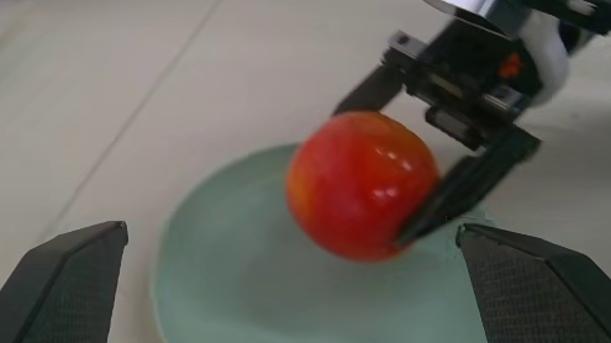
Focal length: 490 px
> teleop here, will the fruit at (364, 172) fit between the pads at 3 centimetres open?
nope
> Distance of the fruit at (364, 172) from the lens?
21.1 centimetres
